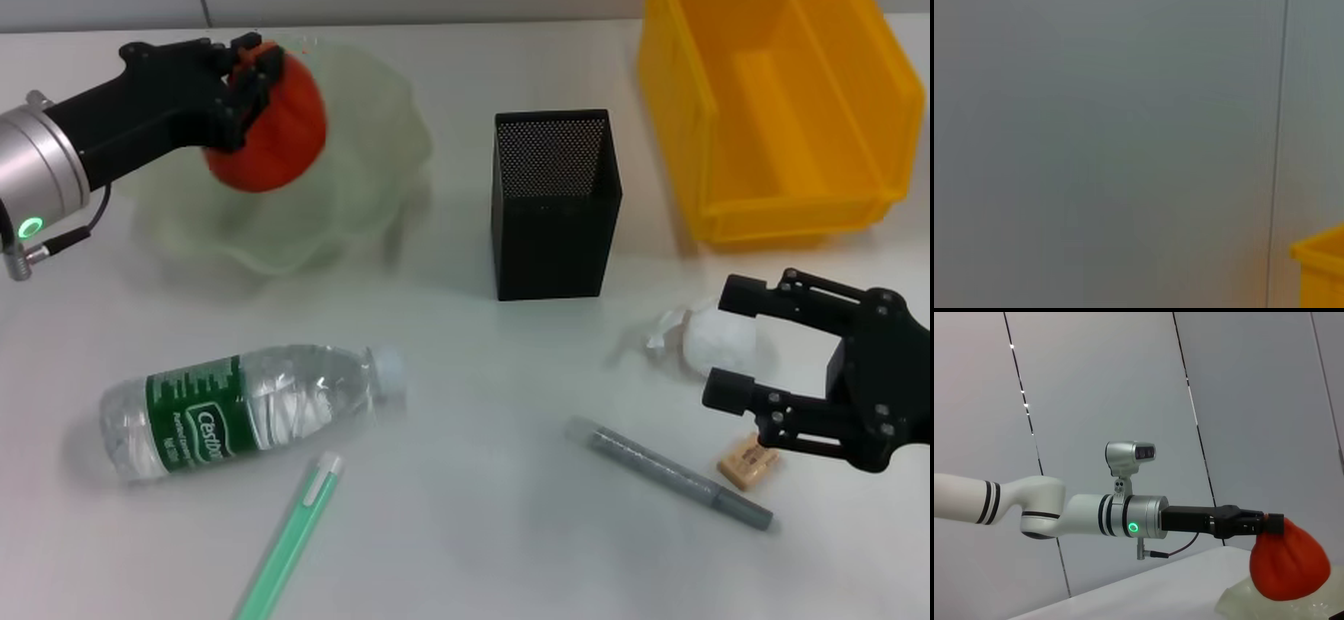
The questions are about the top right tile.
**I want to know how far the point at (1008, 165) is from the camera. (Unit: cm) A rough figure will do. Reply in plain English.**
From the lens, the point at (1008, 165) is about 35 cm away.

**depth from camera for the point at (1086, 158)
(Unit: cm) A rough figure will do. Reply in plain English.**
The point at (1086, 158) sits 39 cm from the camera.

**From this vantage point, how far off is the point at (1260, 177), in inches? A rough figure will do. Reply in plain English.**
The point at (1260, 177) has a depth from the camera of 21 in.

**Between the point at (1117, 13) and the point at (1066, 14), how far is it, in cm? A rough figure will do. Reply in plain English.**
The 3D distance between the point at (1066, 14) and the point at (1117, 13) comes to 4 cm.

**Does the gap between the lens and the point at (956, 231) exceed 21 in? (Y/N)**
N.

